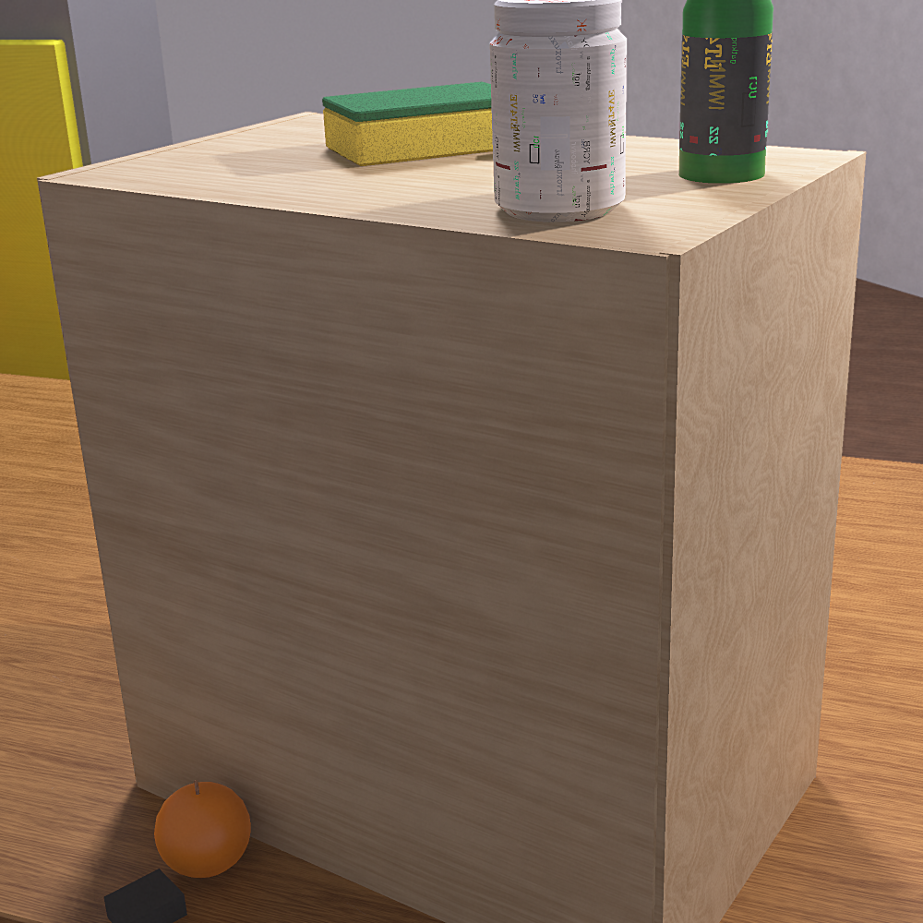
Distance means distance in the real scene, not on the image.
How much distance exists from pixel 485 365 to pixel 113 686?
22.89 inches

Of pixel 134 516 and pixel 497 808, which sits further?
pixel 134 516

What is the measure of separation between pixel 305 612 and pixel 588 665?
19.5 cm

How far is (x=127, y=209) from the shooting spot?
2.551ft

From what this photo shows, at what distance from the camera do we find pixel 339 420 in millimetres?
744

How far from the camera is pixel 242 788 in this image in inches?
36.12

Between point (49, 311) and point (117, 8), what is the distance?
445mm

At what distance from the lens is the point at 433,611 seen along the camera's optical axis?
2.482ft

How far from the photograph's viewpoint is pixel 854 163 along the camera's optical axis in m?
0.778

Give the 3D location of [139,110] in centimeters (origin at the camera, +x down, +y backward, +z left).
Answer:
(-51.9, -199.0, 47.5)

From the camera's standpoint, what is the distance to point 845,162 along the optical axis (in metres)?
0.766

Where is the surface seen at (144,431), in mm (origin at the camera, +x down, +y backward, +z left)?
(-19, -840, 198)

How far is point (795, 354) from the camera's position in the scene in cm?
75.5

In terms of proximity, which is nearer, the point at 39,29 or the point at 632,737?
the point at 632,737

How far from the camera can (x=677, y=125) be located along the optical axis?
18.912 ft

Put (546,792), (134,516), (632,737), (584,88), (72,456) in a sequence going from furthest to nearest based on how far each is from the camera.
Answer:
(72,456) > (134,516) > (546,792) > (632,737) > (584,88)

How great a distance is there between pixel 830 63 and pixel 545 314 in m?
4.683
